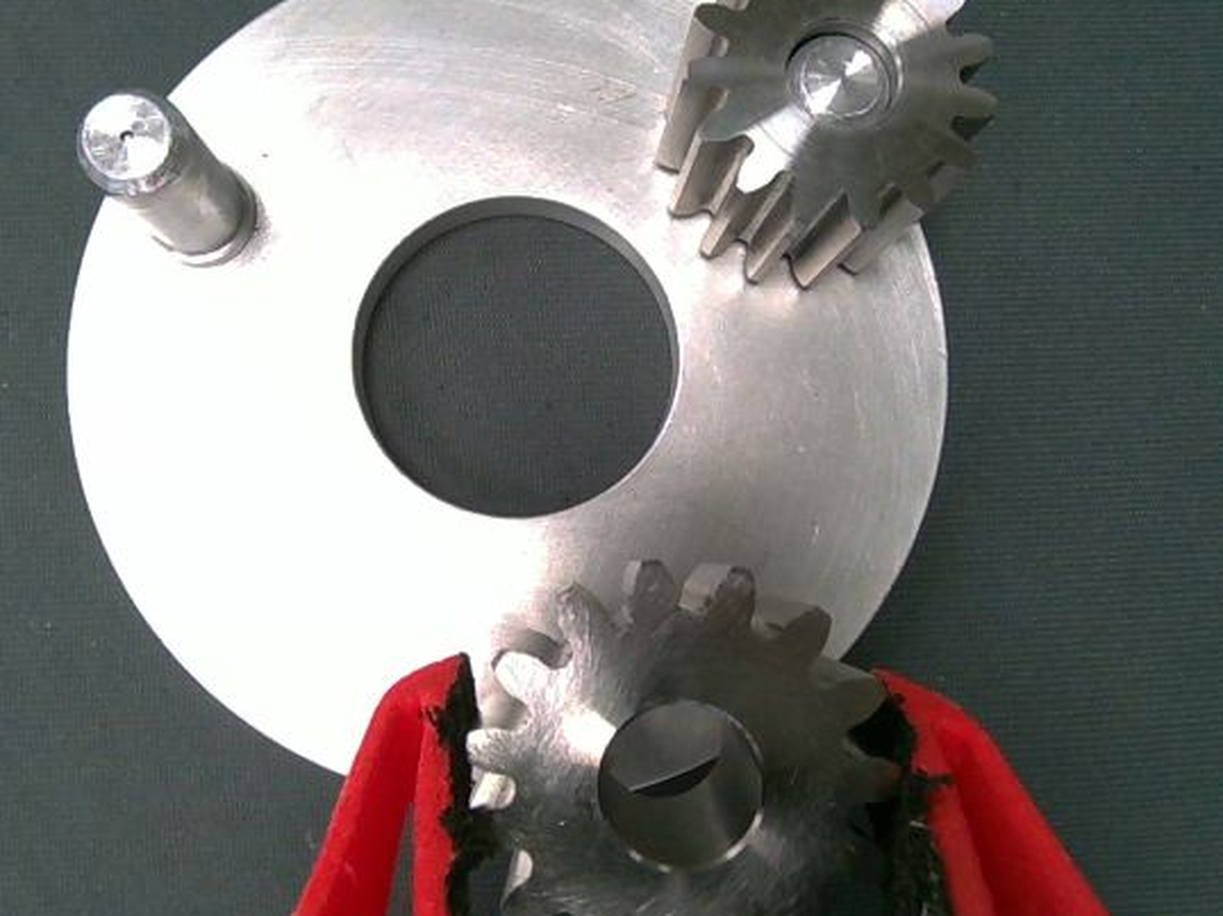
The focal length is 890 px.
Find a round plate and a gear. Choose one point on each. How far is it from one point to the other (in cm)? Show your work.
Round plate: pixel (435, 89), depth ≈ 13.5 cm
Gear: pixel (824, 121), depth ≈ 11.0 cm
Gap across the image ≈ 5.5 cm
Depth gap = 13.5 - 11.0 = 2.5 cm
Total distance = √(gap across the image² + depth gap²) = √(5.5² + 2.5²) = 6.0 cm
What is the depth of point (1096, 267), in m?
0.147
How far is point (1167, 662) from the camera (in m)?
0.142
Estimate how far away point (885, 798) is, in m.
0.080
